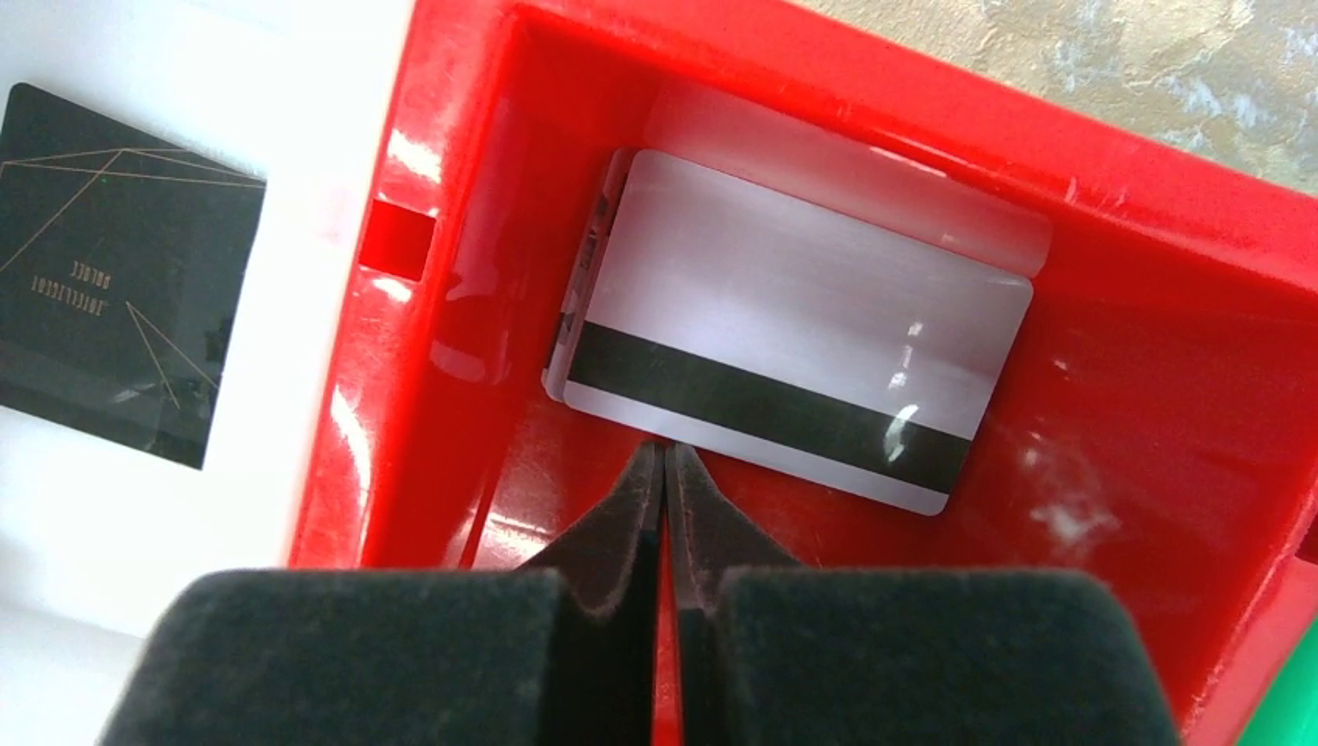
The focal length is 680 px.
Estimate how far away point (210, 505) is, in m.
0.15
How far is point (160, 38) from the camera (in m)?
0.13
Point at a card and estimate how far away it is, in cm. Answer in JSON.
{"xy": [129, 216], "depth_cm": 13.7}
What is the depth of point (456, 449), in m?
0.10
